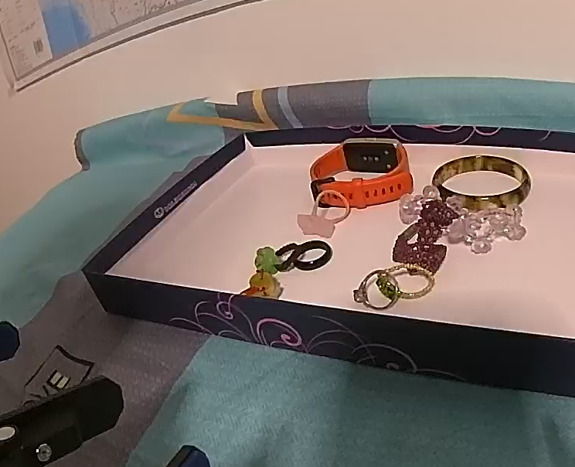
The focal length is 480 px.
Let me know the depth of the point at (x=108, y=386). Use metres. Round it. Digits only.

0.15

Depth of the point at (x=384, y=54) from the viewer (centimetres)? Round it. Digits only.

39

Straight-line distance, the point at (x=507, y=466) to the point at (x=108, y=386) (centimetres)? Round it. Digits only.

14

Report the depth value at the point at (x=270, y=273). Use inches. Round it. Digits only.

10

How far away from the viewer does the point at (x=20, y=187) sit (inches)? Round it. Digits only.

34

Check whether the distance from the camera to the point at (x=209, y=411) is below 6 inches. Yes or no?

No

